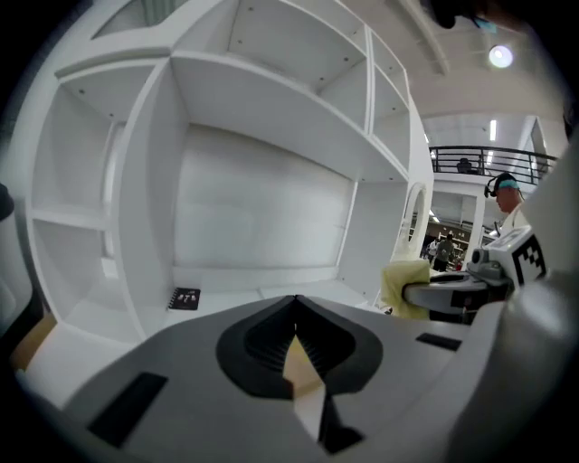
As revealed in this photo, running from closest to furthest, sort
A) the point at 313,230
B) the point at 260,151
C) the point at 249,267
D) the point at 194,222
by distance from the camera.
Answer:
the point at 194,222 → the point at 260,151 → the point at 249,267 → the point at 313,230

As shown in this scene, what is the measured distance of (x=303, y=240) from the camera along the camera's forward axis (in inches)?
22.08

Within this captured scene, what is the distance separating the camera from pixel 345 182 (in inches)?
23.58

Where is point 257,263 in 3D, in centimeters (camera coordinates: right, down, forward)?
(-12.7, 12.5, 48.6)

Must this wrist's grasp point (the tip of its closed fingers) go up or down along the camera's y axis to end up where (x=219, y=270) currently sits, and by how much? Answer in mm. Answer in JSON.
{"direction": "down", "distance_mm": 80}

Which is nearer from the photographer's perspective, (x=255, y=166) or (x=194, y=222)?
(x=194, y=222)

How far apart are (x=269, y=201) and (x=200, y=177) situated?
0.233 metres

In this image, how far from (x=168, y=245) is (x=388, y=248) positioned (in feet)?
2.382

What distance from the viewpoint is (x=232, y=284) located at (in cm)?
42.7

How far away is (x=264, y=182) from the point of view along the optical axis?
17.32 inches

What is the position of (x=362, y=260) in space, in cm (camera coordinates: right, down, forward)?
(30.8, 13.6, 55.0)

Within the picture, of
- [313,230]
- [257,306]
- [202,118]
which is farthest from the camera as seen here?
[313,230]

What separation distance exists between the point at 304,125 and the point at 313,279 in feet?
1.892

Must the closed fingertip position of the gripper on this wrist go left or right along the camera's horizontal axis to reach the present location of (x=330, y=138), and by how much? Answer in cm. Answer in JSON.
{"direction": "right", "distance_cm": 9.0}

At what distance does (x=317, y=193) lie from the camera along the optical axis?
546 millimetres

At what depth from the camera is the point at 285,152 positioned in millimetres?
445

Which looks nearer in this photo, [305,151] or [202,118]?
[202,118]

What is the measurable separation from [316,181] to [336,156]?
0.142 metres

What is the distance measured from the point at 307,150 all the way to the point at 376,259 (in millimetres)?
486

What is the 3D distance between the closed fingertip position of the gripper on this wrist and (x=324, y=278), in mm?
568

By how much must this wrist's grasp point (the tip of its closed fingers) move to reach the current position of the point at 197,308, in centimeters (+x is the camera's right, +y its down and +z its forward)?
(-26.9, 16.6, 19.3)

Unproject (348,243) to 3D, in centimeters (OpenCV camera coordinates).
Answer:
(27.5, 6.7, 62.8)

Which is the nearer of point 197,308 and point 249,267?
point 197,308

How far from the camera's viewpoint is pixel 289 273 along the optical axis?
53.0cm

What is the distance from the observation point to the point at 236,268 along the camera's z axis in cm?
44.2

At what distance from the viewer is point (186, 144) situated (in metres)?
0.303

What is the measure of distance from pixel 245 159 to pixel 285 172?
144 millimetres
